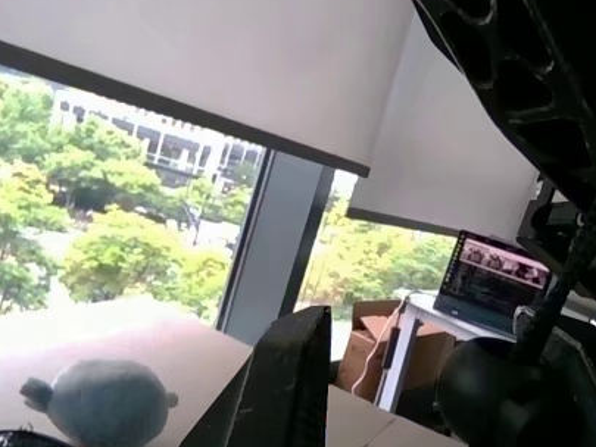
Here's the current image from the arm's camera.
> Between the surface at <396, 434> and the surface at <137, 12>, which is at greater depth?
the surface at <137, 12>
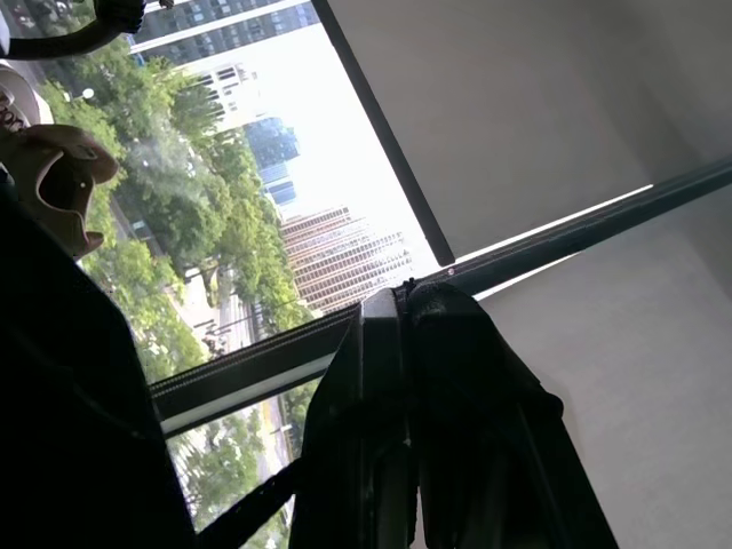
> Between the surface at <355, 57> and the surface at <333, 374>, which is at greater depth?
the surface at <355, 57>
